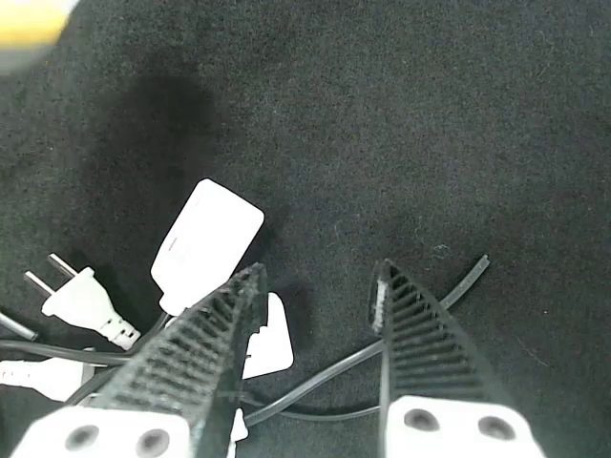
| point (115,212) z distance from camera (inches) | 8 |
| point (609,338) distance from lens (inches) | 8 |
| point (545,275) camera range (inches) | 8 |
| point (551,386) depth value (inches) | 7 |
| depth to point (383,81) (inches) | 8 |
